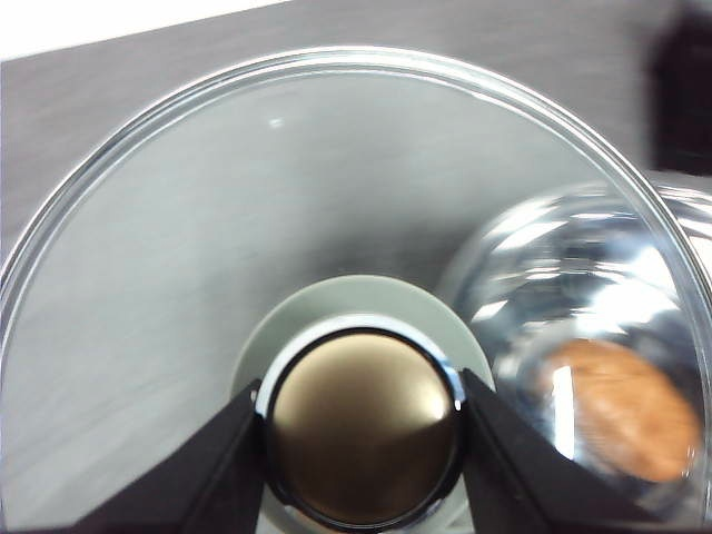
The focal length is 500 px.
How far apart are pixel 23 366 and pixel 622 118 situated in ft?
1.894

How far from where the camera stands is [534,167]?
46.6cm

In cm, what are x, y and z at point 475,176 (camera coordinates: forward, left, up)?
(46.7, -9.7, 8.3)

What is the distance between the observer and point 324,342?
4.02 inches

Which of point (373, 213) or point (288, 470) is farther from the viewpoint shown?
point (373, 213)

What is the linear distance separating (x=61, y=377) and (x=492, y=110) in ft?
1.480

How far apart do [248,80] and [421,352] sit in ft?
0.362

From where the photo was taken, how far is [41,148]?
508mm

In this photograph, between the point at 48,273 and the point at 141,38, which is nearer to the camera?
the point at 48,273

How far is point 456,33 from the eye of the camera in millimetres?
532

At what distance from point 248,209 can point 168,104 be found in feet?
1.035

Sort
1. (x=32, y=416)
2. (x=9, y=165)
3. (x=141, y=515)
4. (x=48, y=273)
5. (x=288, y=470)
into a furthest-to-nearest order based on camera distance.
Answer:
(x=9, y=165) → (x=48, y=273) → (x=32, y=416) → (x=288, y=470) → (x=141, y=515)

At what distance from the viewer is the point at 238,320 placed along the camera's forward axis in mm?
430

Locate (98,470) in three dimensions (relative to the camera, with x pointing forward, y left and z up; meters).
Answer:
(0.390, 0.209, -0.157)

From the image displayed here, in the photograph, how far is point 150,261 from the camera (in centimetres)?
45.5

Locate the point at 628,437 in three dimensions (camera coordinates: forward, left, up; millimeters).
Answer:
(288, -146, -97)

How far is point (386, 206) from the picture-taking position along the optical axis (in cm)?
46.2

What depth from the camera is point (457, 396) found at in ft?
0.326

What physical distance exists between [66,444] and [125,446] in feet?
0.157

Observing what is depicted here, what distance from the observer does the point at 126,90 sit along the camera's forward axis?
53.0 cm

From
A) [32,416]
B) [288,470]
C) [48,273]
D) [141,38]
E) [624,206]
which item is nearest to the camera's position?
[288,470]

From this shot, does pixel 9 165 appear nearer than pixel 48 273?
No

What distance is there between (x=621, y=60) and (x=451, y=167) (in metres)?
0.212
